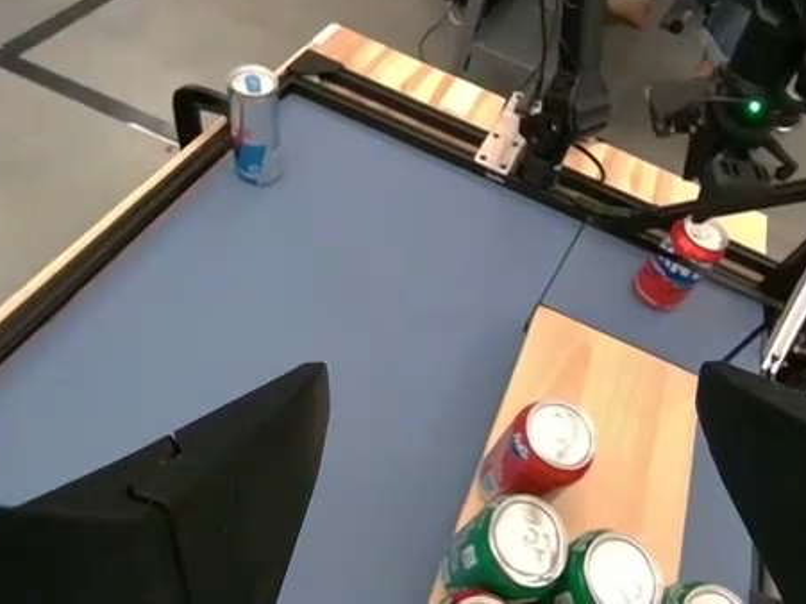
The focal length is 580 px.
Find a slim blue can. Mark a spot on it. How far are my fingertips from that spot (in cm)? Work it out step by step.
Where the fingertips would meet: pixel (514, 389), depth ≈ 11.0 cm
Slim blue can: pixel (254, 124), depth ≈ 65.0 cm
Forward = object depth - fingertip depth = 65.0 - 11.0 = 54.0 cm
Right of the fingertips ≈ -24.3 cm
Down from the fingertips ≈ -20.4 cm
Distance = sqrt(forward^2 + right^2 + down^2) = sqrt(54.0^2 + (-24.3)^2 + (-20.4)^2) = 62.6 cm
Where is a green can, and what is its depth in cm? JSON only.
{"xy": [612, 574], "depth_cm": 36.9}
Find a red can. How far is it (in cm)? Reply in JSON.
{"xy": [537, 461], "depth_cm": 40.9}
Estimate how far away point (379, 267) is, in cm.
68.5
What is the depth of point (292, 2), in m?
2.56
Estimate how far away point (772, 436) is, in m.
0.08
